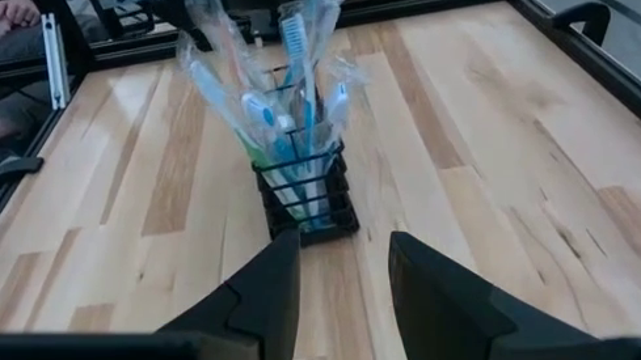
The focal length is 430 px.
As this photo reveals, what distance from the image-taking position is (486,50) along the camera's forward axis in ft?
1.981

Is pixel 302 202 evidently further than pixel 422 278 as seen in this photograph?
Yes

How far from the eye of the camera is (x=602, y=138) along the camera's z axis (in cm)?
44.8

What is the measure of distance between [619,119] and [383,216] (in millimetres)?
286

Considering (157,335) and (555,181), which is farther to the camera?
(555,181)

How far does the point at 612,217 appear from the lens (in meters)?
0.375

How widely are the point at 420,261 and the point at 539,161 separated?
1.321 ft

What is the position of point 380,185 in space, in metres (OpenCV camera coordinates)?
(0.061, 0.005, 0.438)

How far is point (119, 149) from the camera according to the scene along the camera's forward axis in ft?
1.778

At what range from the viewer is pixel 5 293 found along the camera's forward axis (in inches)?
15.51

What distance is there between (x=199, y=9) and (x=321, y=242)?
0.755 feet

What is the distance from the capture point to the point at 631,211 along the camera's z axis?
1.241 ft

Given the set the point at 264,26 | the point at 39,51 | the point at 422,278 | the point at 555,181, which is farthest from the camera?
the point at 39,51

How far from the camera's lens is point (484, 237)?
376 mm

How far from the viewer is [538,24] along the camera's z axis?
0.627 meters

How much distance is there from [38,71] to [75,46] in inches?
3.51

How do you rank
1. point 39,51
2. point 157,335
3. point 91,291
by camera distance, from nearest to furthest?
point 157,335 → point 91,291 → point 39,51

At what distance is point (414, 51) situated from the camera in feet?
2.059

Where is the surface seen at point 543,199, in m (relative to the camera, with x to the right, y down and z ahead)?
(0.206, 0.018, 0.399)

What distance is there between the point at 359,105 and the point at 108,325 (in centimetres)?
37.2

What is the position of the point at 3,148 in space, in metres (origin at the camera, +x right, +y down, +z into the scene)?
(-0.985, -0.098, 1.270)

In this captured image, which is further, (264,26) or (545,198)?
(264,26)

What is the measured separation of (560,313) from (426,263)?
29.4cm
